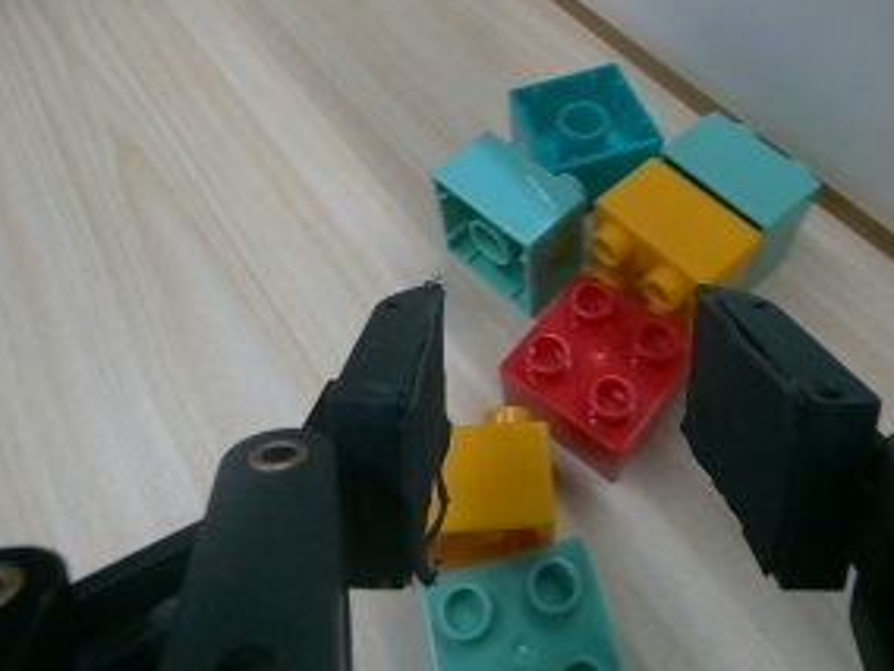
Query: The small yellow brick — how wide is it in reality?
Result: 1.9 cm
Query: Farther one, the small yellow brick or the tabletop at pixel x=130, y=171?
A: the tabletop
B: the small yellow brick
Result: A: the tabletop
